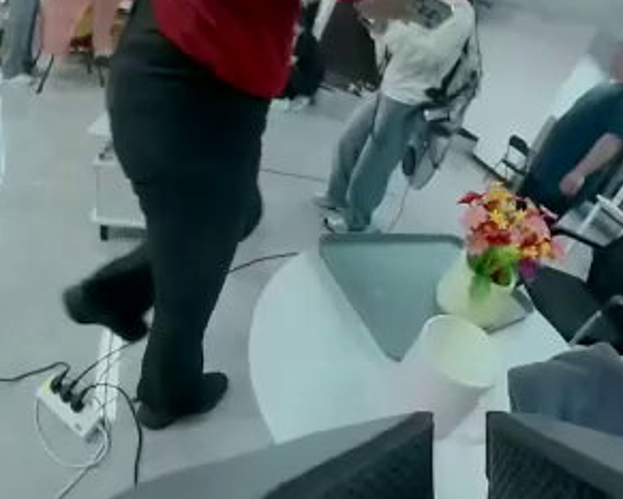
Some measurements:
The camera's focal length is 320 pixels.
The cream mug @ (459, 348) has a depth from the camera of 27 centimeters.
The nearer to the camera, of the point at (384, 410) and the point at (602, 33), is the point at (384, 410).
The distance from the camera to the point at (546, 311) is 88 centimeters.
From the lens, the point at (549, 37) is about 314 centimeters away.
Seen from the camera, the point at (619, 33) lies at a depth of 224 centimeters.
The point at (382, 341) lies at roughly 36 centimeters from the camera.
In the real scene, the cream mug @ (459, 348) and the point at (549, 37) are separated by 507 centimeters, point to point.
The distance from the point at (619, 33) to the point at (448, 110) is 362 centimeters.
